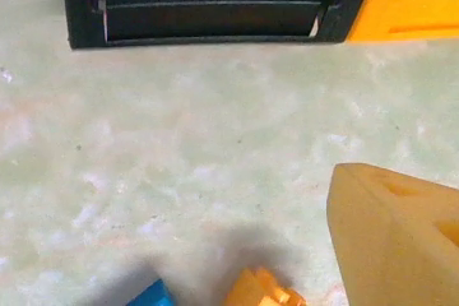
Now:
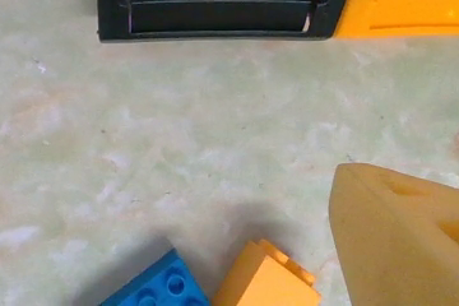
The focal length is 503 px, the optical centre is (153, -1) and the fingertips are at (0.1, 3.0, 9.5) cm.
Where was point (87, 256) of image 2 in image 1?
[62, 289]
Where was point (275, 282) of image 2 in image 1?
out of view
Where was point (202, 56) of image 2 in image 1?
[192, 60]
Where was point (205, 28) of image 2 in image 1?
[196, 34]
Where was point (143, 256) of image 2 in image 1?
[126, 289]
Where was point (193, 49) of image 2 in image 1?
[181, 53]
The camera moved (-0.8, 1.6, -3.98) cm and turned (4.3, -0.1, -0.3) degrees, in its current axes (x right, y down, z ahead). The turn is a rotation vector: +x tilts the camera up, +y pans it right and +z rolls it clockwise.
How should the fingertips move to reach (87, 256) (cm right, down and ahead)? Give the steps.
Match in image 1: (62, 289)
Lens distortion: small
Without the rotation = (62, 289) rotated by (-4.3, 0.1, 0.3) degrees = (57, 341)
Disparity in y = 341 - 256 = 85 px
Pixels from centre = 341 - (-1) = 342 px
Depth = (focal length · move down - pixels from centre · move ahead) / disparity = (503 · 1.6 - 342 · (-3.98)) / 85 = (804.8 - (-1361.16)) / 85 = 2165.96 / 85 = 25.5 cm
Right of the camera = (x - centre x) · depth / focal length = (87 - 153) · 25.5 / 503 = -3.3 cm
Down from the camera = (y - centre y) · depth / focal length = (256 - (-1)) · 25.5 / 503 = 13.0 cm
From the fingertips = (right, down, depth) - fingertips = (-3.3, 13.0, 25.5) - (0.1, 3.0, 9.5) = (-3.4, 10.0, 16.0) cm
Between the fingers? no
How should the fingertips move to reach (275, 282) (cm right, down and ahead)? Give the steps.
Match in image 1: out of view, so can't triangulate
Depth by eye ≈ 23.1 cm
Right of the camera = (x - centre x) · depth / focal length = (275 - 153) · 23.1 / 503 = 5.6 cm
Down from the camera = (y - centre y) · depth / focal length = (282 - (-1)) · 23.1 / 503 = 13.0 cm
From the fingertips = (right, down, depth) - fingertips = (5.6, 13.0, 23.1) - (0.1, 3.0, 9.5) = (5.5, 10.0, 13.6) cm
Between the fingers? no
